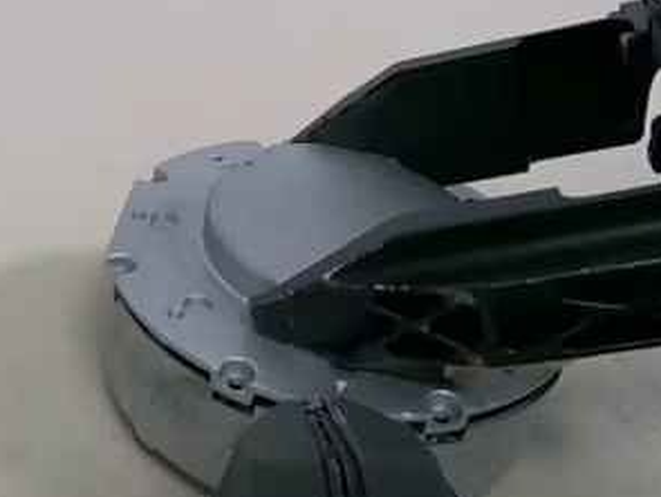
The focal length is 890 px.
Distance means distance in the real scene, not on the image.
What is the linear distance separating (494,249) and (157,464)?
8.1 cm

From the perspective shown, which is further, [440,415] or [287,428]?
[440,415]

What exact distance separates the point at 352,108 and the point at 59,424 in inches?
3.59

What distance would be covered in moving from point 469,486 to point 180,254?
0.072m

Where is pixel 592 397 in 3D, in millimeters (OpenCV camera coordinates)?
(64, 37, 220)

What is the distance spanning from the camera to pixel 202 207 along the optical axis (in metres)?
0.184

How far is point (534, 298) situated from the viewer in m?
0.131

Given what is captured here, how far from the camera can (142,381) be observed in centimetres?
16.1

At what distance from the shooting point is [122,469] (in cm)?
16.8

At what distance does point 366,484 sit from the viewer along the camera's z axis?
0.233 feet

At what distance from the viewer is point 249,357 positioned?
15.0 centimetres

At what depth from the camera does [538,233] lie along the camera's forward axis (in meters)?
0.133

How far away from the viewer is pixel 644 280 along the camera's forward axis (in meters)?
0.131

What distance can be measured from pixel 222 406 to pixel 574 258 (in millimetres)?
62

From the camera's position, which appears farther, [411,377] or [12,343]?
[12,343]

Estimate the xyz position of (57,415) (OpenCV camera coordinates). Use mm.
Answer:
(-57, 35, 177)

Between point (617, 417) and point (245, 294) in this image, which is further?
point (617, 417)

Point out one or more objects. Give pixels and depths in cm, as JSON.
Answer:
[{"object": "grey round motor housing", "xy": [162, 422], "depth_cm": 16.1}]
